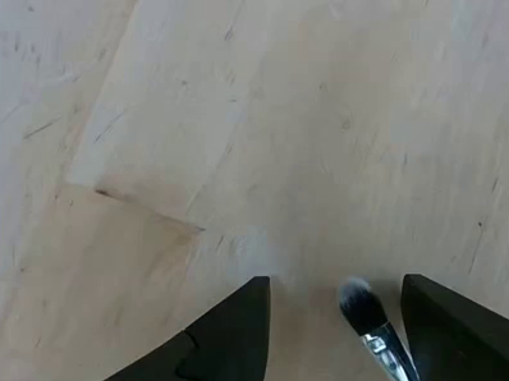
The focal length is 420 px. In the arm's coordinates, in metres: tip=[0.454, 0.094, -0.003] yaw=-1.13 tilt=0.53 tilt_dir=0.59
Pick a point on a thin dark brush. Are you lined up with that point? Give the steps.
Thin dark brush: pixel (361, 306)
Where the gripper would land: (347, 297)
Offset right in the image ≈ 0.004 m
Offset up in the image ≈ -0.002 m
Image right, in the arm's axes = (cos(yaw), sin(yaw)) = (cos(-1.13), sin(-1.13)) = (0.427, -0.904)
Image up, in the arm's axes = (-sin(yaw), cos(yaw)) = (0.904, 0.427)
Move = offset right · image right + offset up · image up = 0.004 · (0.427, -0.904) + (-0.002) · (0.904, 0.427) = (0.000, -0.004) m
New position = tip + move = (0.454, 0.094) + (0.000, -0.004) = (0.454, 0.090) m
Length of the move = √(0.000² + (-0.004)²) = 0.004 m
Lined up (within 0.02 m)? 0.004 < 0.02, so yes
